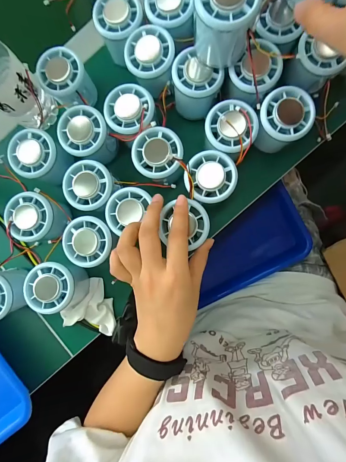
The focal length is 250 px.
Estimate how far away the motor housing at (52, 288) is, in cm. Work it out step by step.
Endpoints: (23, 288), (89, 288)
Physical size ≈ 8.1 cm
Size in pixels = 89 − 23 = 66 px
Depth = focal length × physical size / size in pixels = 250 × 8.1 / 66 = 30.7 cm
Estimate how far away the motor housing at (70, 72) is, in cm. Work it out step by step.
Endpoints: (60, 46), (93, 106)
Physical size ≈ 8.7 cm
Size in pixels = √((93 − 60)² + (106 − 46)²) = 68 px
Depth = focal length × physical size / size in pixels = 250 × 8.7 / 68 = 32.0 cm
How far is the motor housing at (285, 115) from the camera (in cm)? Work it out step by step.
Endpoints: (280, 86), (280, 150)
Physical size ≈ 7.4 cm
Size in pixels = 150 − 86 = 64 px
Depth = focal length × physical size / size in pixels = 250 × 7.4 / 64 = 28.9 cm
